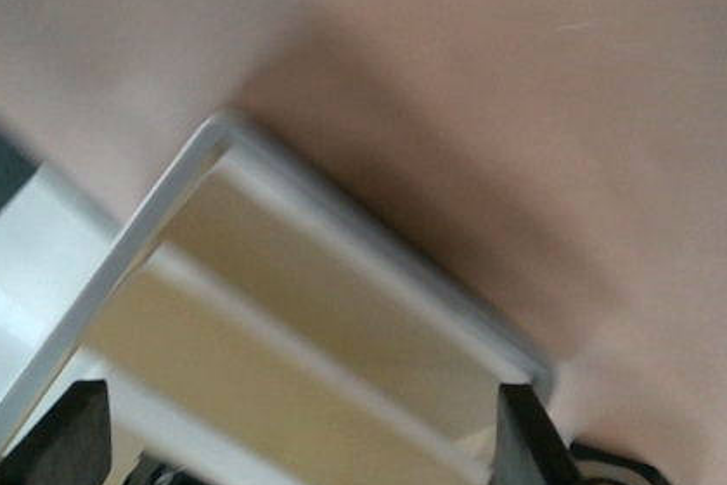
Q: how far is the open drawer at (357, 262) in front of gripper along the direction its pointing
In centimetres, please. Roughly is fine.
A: 25 cm in the pointing direction.
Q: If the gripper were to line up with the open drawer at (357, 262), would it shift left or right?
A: Looks like right.
